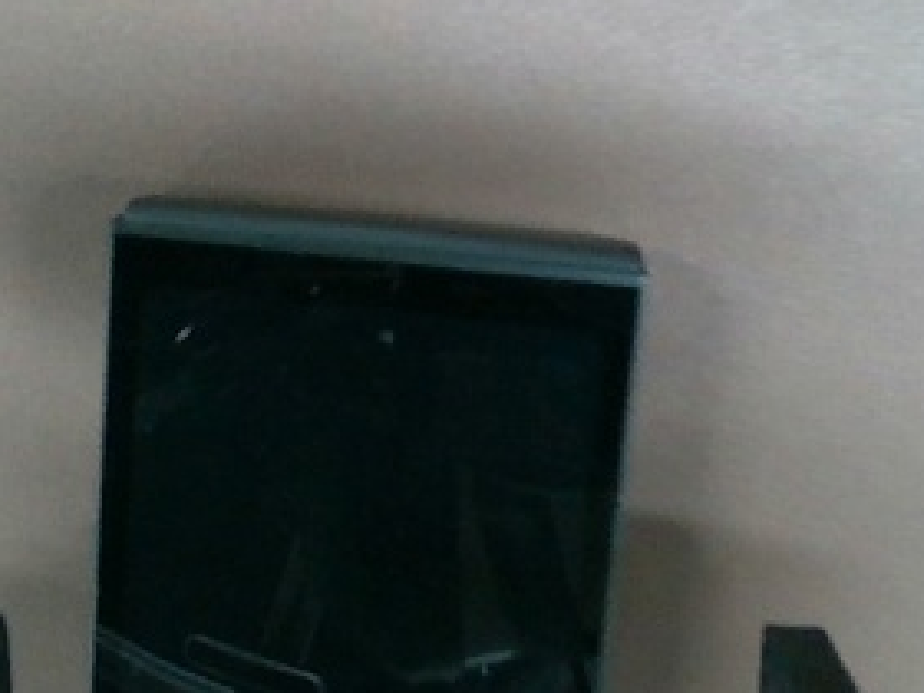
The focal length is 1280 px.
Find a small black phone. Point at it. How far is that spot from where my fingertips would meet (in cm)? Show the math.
Where the fingertips would meet: pixel (396, 651), depth ≈ 16.4 cm
Small black phone: pixel (364, 414), depth ≈ 17.0 cm
Forward = object depth - fingertip depth = 17.0 - 16.4 = 0.6 cm
Right of the fingertips ≈ -0.5 cm
Down from the fingertips ≈ -2.9 cm
Straight-line distance = √(forward² + right² + down²) = √(0.6² + (-0.5)² + (-2.9)²) = 3.0 cm
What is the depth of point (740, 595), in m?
0.187
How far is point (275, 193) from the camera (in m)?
0.187
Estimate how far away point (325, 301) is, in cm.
16.9
